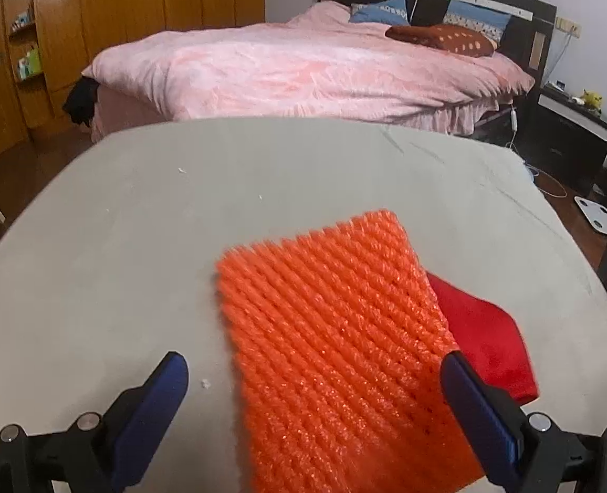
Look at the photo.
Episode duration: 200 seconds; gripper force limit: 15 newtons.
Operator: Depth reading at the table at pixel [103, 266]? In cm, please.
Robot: 19.5 cm
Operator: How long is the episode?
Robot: 200 seconds
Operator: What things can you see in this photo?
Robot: There is an orange foam-like net, a red item, a pale grey surface, a bed with pink bedding, pillows, a dark bedside table, wooden cabinets and two gripper fingers.
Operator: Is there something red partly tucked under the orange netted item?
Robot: Yes, there is.
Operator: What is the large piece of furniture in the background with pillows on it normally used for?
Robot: It is normally used for sleeping or resting.
